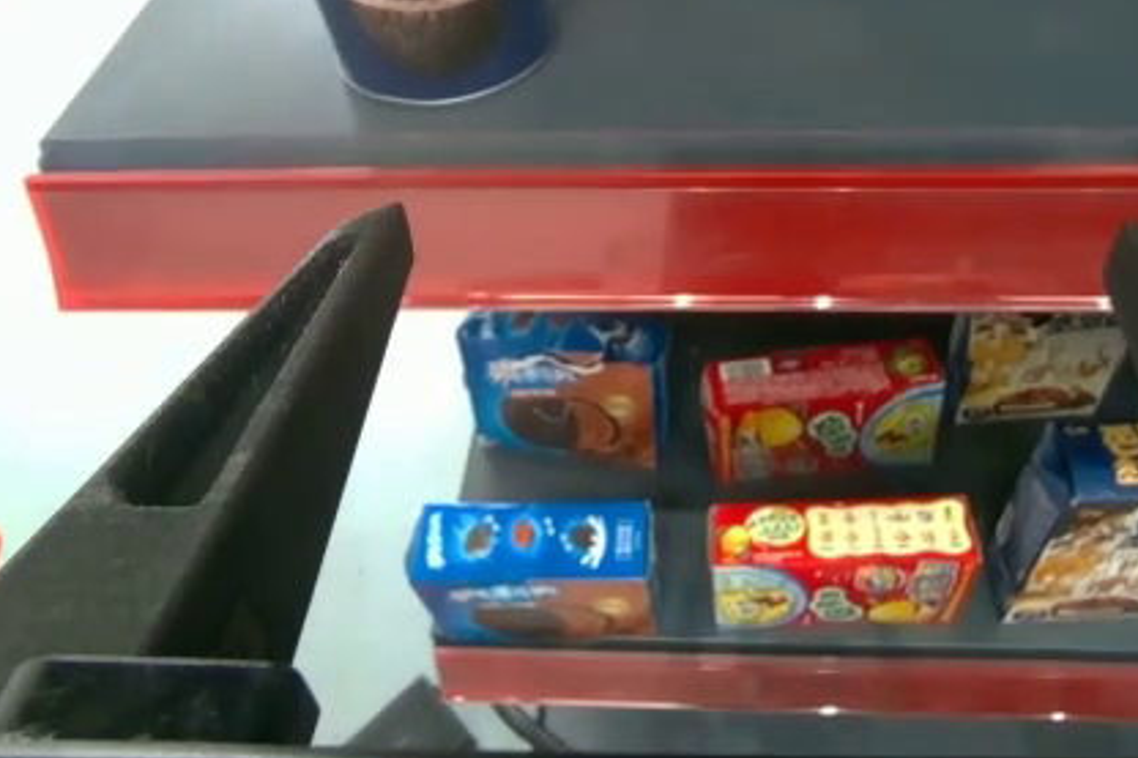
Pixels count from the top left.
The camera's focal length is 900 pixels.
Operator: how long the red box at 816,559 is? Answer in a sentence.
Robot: At its longest, the red box at 816,559 measures roughly 140 mm.
